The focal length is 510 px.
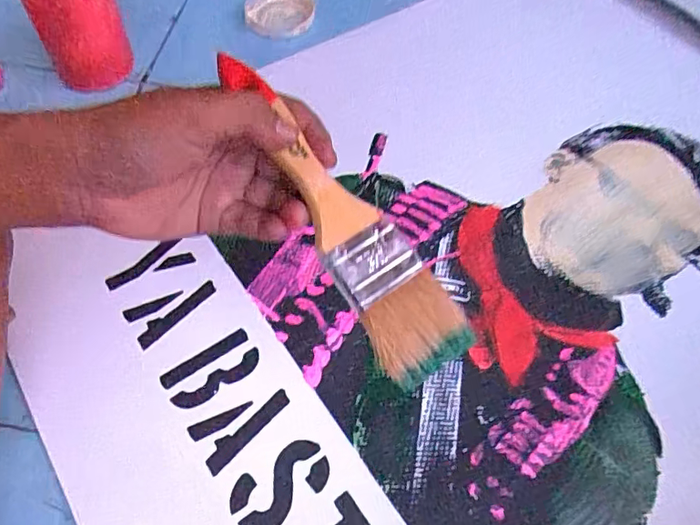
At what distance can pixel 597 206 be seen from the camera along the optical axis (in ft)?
1.74

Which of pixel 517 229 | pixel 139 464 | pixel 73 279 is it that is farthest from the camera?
pixel 517 229

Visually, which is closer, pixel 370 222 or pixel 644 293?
pixel 370 222

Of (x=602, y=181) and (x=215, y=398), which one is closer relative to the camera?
(x=215, y=398)

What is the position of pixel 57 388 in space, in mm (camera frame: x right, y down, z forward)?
(-240, 104, 409)

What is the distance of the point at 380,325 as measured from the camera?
224mm

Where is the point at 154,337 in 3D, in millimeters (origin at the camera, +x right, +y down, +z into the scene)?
(-171, 65, 440)

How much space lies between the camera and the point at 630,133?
583 mm

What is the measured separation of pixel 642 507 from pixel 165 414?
14.63 inches

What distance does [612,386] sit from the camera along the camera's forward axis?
44.1 cm

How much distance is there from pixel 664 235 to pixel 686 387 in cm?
15.2

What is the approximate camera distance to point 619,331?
46.7cm

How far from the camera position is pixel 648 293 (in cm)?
48.7

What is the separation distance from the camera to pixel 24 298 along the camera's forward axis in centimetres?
43.7

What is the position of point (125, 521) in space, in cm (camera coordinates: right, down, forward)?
(-16.6, 19.1, 36.9)

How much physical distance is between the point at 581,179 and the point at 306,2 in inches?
16.06

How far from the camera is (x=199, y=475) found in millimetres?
386

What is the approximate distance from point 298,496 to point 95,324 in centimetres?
22.8

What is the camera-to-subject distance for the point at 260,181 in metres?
0.25

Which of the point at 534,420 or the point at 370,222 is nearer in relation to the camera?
the point at 370,222

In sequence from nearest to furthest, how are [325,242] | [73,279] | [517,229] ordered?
[325,242]
[73,279]
[517,229]

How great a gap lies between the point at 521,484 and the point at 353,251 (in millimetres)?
274

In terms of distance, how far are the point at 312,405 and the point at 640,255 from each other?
0.34 metres
